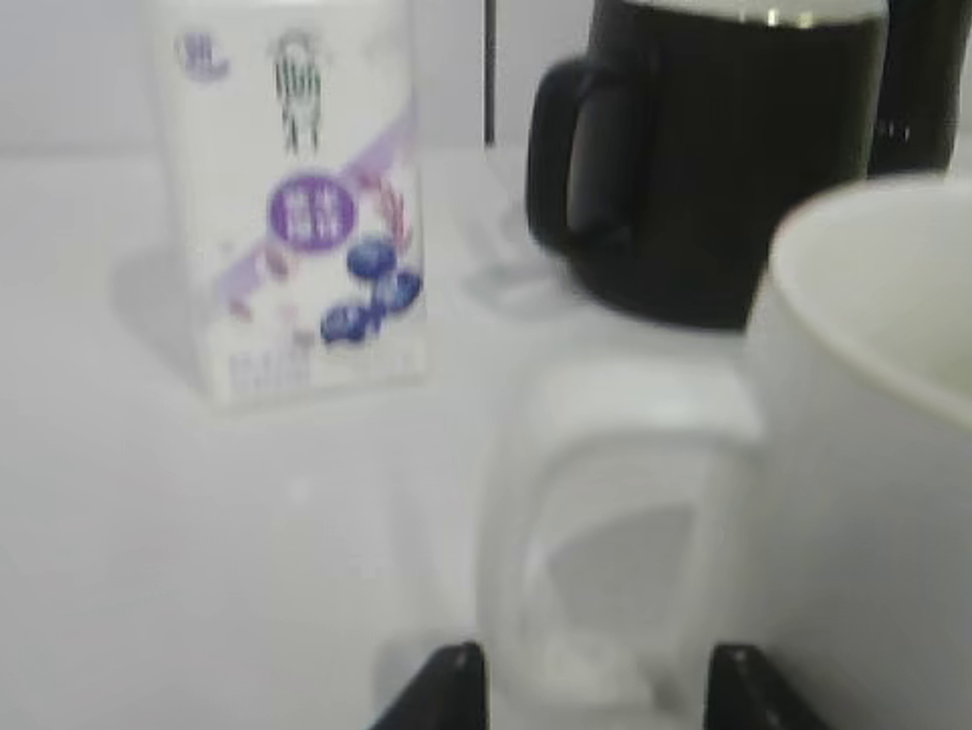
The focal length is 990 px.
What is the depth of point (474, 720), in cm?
10.4
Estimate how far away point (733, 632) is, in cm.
12.5
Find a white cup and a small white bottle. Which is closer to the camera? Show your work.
White cup: pixel (960, 529), depth ≈ 9.2 cm
Small white bottle: pixel (287, 95), depth ≈ 20.2 cm
Depths: 9.2 < 20.2
Answer: white cup
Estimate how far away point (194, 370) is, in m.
0.249
